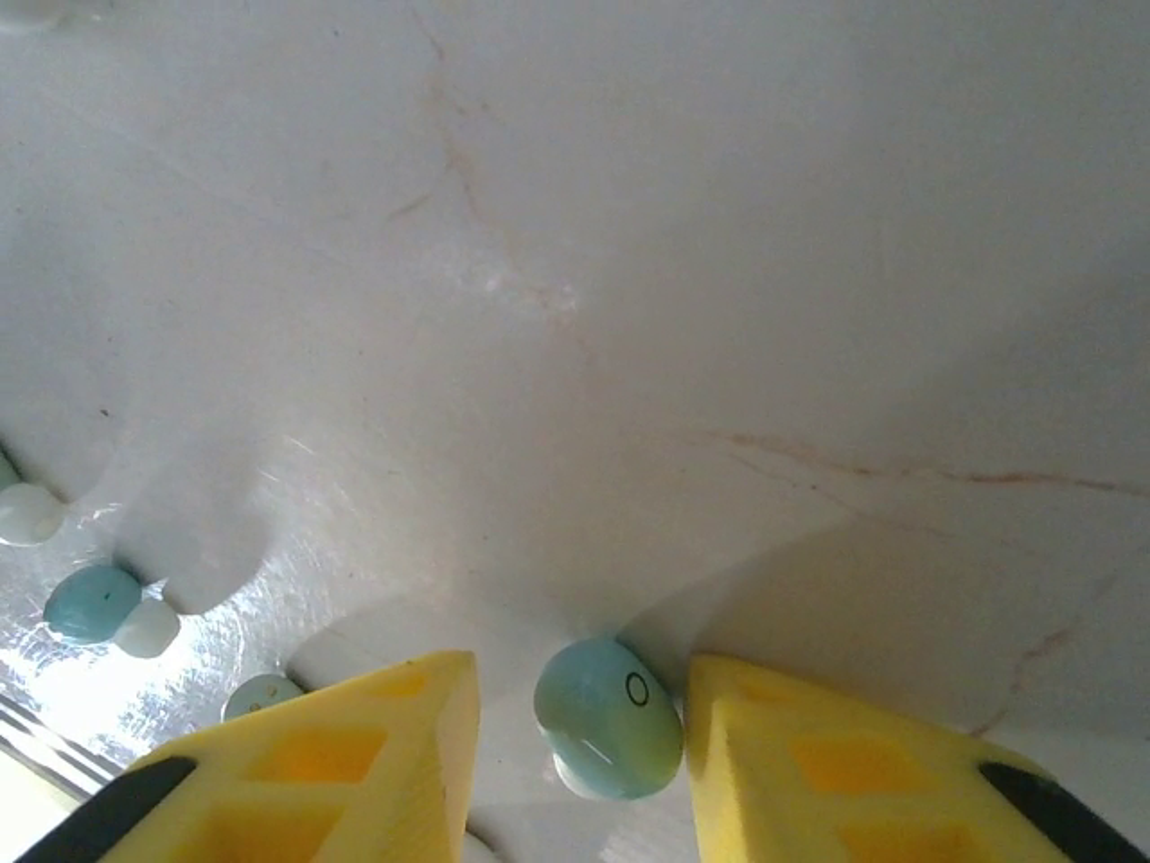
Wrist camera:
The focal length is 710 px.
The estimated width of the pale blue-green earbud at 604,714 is 0.016 m.
